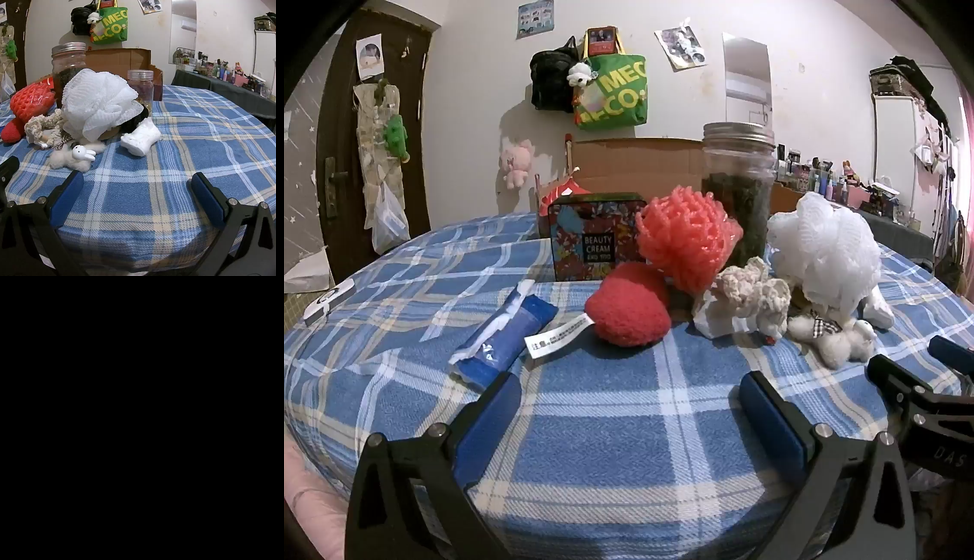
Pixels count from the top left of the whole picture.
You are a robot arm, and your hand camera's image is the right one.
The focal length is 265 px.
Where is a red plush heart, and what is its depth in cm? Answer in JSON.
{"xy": [629, 308], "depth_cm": 12.6}
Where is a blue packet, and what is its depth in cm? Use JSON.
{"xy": [505, 336], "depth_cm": 12.2}
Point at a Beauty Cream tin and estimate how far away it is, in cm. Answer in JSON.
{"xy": [596, 236], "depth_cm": 17.9}
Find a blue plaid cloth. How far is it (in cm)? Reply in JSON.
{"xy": [612, 430], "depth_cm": 9.1}
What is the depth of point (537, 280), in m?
0.206
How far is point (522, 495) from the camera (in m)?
0.063
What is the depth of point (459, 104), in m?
0.941
